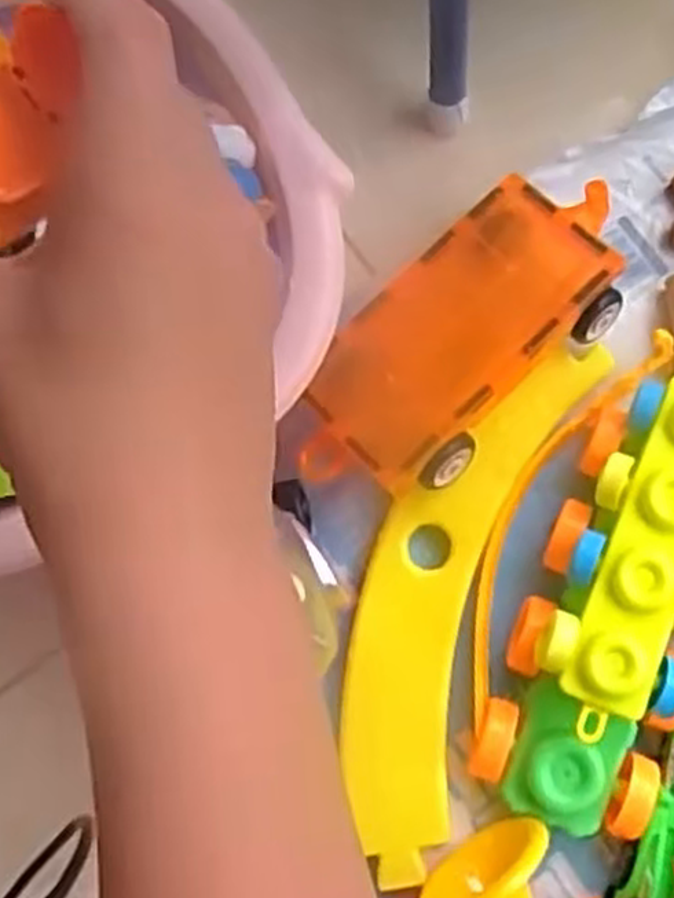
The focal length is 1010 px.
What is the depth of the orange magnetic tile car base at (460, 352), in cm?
48.1
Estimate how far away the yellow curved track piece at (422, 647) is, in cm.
47.6
